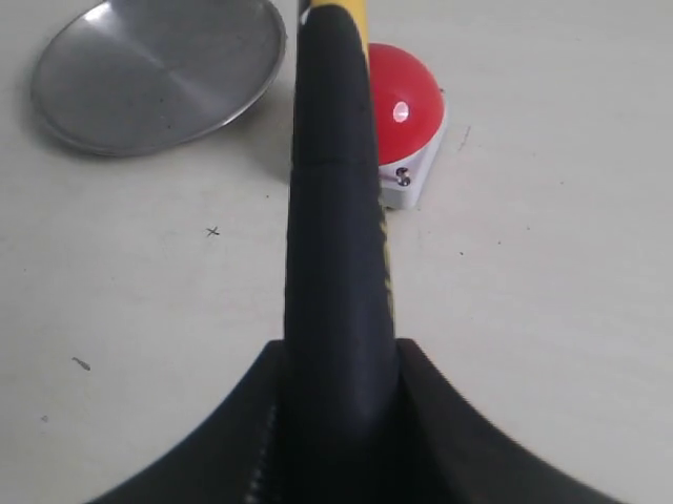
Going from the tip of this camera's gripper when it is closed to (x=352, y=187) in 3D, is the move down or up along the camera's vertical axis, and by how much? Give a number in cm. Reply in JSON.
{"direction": "up", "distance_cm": 4.2}

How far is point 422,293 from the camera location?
0.977 feet

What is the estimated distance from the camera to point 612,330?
0.902 ft

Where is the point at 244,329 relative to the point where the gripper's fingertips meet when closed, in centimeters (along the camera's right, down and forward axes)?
(-5.3, 2.2, 17.8)

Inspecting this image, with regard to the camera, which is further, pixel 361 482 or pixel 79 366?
pixel 79 366

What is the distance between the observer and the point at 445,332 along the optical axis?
28.4 cm

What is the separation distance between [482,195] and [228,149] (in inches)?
7.07

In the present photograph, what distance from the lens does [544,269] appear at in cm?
29.7

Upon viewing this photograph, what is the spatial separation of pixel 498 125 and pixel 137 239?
0.839 ft

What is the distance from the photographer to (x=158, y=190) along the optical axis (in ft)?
1.186

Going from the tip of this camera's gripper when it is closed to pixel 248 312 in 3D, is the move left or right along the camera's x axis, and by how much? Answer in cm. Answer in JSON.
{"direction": "left", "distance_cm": 5.2}

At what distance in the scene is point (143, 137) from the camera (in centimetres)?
38.3

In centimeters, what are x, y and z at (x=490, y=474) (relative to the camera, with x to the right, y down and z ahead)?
(2.0, 3.1, 6.7)

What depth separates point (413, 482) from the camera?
0.086m

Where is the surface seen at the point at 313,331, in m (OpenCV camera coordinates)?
(-0.003, 0.017, 0.088)

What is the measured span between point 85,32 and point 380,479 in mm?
475

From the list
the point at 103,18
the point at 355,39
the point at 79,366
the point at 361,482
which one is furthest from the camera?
the point at 103,18

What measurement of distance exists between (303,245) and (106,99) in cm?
37.6

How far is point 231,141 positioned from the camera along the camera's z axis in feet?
1.241

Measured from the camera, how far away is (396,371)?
0.316ft

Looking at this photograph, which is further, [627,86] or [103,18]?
[103,18]

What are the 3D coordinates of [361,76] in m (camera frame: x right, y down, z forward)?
(0.006, -0.036, 0.119)

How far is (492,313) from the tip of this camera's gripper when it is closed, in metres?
0.188

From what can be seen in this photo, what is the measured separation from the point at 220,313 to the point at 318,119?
8.61 inches

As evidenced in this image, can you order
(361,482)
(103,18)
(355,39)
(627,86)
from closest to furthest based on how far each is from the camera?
(361,482), (355,39), (627,86), (103,18)

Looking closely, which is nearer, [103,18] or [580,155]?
[580,155]

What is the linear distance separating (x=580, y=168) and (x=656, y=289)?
88mm
